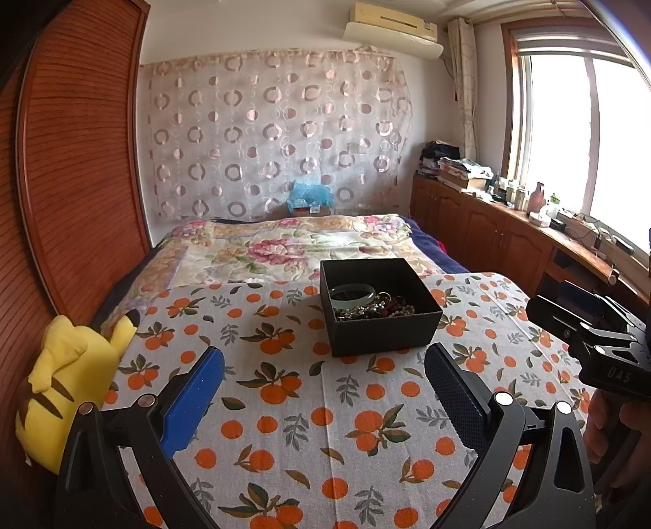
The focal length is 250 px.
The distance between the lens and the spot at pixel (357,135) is 6.1 feet.
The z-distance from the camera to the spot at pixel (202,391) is 0.3 feet.
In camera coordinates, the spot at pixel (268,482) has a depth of 0.5 feet.
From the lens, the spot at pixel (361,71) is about 5.1 feet away.
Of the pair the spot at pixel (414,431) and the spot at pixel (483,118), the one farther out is the spot at pixel (483,118).
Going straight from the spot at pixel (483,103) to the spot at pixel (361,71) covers 3.6 feet.
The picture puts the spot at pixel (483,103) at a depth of 4.7 feet.
